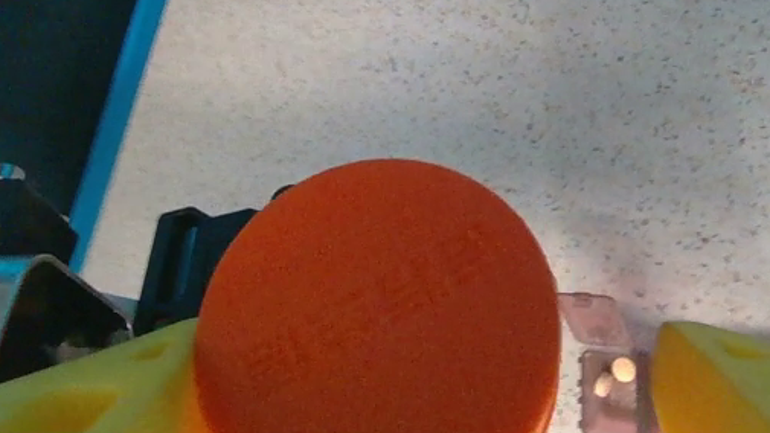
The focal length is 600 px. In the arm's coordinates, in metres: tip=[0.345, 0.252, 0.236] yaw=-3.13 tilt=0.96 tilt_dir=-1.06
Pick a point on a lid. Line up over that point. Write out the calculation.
Lid: pixel (378, 348)
Where the gripper would land: (445, 354)
Offset right in the image: about 0.005 m (measured in the arm's xy plane; from this camera angle, the point appears left of the landing spot)
Offset up in the image: about 0.001 m
Image right, in the arm's axes = (cos(yaw), sin(yaw)) = (cos(-3.13), sin(-3.13)) = (-1.000, -0.012)
Image up, in the arm's axes = (-sin(yaw), cos(yaw)) = (0.012, -1.000)
Move = offset right * image right + offset up * image up = 0.005 * (-1.000, -0.012) + 0.001 * (0.012, -1.000) = (-0.005, -0.001) m
Goal = tip + move = (0.345, 0.252) + (-0.005, -0.001) = (0.340, 0.251) m
Distance to move = sqrt((-0.005)^2 + (-0.001)^2) = 0.005 m
Lined up to begin with (within 0.02 m)? 0.005 < 0.02, so yes
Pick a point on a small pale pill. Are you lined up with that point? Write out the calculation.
Small pale pill: pixel (622, 369)
Where the gripper would land: (445, 354)
Offset right in the image: about -0.041 m (measured in the arm's xy plane; from this camera angle, the point appears right of the landing spot)
Offset up in the image: about -0.009 m
Image right, in the arm's axes = (cos(yaw), sin(yaw)) = (cos(-3.13), sin(-3.13)) = (-1.000, -0.012)
Image up, in the arm's axes = (-sin(yaw), cos(yaw)) = (0.012, -1.000)
Move = offset right * image right + offset up * image up = -0.041 * (-1.000, -0.012) + (-0.009) * (0.012, -1.000) = (0.041, 0.009) m
Goal = tip + move = (0.345, 0.252) + (0.041, 0.009) = (0.386, 0.261) m
Distance to move = sqrt(0.041^2 + 0.009^2) = 0.042 m
Lined up (within 0.02 m)? 0.042 >= 0.02, so no
